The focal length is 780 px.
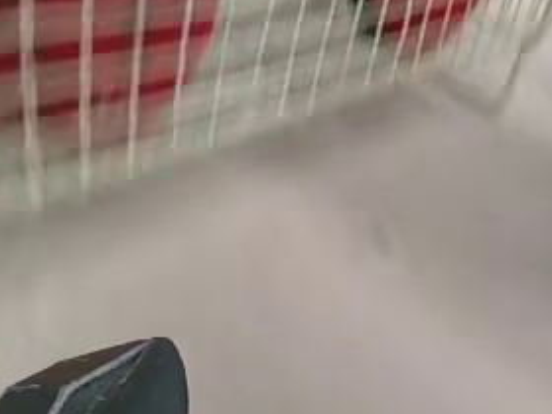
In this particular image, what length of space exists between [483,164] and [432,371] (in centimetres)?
11.5

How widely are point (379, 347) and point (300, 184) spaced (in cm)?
7.1

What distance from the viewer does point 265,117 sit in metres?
0.277

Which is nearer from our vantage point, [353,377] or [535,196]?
[353,377]

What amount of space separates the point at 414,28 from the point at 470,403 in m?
0.179

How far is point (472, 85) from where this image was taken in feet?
1.108

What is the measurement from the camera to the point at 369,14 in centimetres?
29.5

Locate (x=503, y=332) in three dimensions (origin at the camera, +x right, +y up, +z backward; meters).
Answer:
(0.064, -0.035, -0.212)

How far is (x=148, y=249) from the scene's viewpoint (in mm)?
211

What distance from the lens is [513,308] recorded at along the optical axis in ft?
0.726

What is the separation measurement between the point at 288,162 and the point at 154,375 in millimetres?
178

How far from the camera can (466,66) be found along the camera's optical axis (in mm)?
351

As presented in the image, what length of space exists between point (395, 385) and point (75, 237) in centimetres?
9.0

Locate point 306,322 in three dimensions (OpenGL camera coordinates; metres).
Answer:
(0.008, -0.030, -0.201)

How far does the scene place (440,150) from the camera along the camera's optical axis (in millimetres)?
287

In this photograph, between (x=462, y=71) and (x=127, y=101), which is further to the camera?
(x=462, y=71)

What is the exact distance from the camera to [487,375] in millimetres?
196

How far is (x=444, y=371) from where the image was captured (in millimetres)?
195

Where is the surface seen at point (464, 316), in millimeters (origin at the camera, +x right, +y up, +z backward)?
(53, -31, -215)

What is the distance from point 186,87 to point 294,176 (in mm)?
42

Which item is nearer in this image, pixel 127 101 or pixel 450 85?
pixel 127 101
